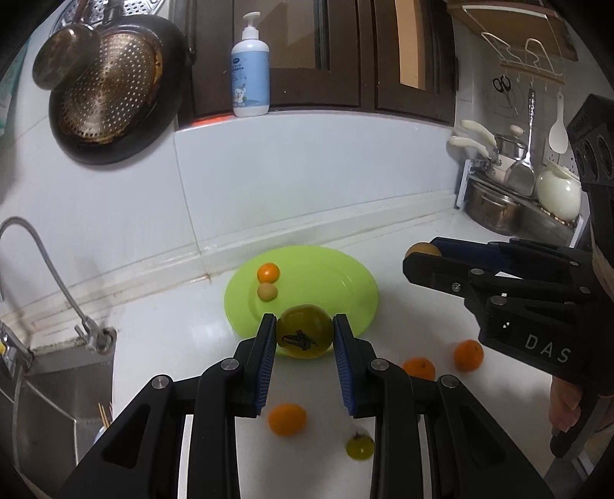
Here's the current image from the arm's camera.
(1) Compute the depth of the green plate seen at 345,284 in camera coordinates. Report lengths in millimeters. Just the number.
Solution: 354
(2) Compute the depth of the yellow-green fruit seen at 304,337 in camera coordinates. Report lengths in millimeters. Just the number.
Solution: 105
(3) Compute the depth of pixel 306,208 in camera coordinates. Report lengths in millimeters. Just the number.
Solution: 426
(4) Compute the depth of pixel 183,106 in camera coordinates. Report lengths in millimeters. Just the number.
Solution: 287
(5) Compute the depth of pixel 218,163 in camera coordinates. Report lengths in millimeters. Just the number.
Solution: 315
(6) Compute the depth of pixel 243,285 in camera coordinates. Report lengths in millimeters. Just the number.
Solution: 346
